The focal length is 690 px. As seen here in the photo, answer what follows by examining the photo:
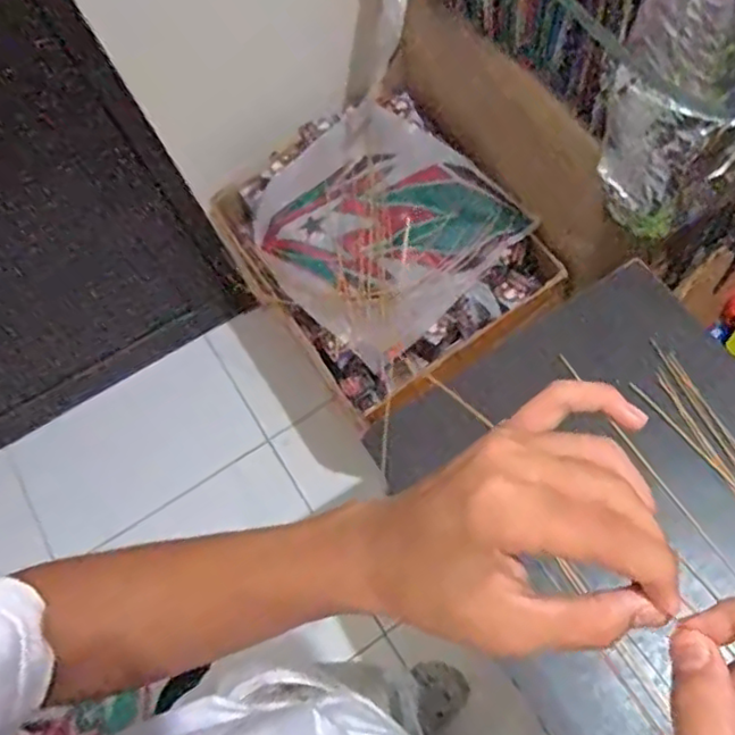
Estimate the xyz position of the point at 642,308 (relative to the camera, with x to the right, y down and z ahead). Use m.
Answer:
(0.487, -0.104, 1.155)

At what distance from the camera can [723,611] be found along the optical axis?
0.811ft

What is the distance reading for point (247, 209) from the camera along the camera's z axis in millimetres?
1385

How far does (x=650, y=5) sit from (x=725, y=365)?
2.315 ft

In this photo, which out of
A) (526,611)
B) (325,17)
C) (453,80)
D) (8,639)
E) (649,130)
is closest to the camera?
(526,611)

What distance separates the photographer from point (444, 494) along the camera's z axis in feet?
0.900

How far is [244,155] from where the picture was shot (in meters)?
1.428

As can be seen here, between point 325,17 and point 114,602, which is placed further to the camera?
point 325,17

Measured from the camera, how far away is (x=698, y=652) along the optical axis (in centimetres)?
24.6

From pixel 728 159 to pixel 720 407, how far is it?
0.538 m

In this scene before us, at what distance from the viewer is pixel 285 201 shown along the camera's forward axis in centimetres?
133.3

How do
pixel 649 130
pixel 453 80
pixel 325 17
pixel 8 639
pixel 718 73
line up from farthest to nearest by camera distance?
pixel 325 17, pixel 453 80, pixel 649 130, pixel 718 73, pixel 8 639

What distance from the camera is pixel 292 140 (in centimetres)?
134.5

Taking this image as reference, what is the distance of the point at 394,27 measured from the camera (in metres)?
1.036

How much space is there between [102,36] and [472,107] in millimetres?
559

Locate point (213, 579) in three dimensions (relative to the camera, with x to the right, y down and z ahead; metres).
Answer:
(-0.075, 0.108, 0.363)

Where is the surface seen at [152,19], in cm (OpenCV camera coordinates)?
(-30.5, -51.2, 108.0)

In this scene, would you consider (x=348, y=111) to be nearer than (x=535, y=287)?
No

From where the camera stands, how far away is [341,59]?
4.508 ft

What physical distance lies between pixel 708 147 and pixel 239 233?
0.885 meters

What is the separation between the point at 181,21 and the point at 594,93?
65.0 centimetres

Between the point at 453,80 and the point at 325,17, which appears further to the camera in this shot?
the point at 325,17

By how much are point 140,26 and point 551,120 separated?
2.078 feet
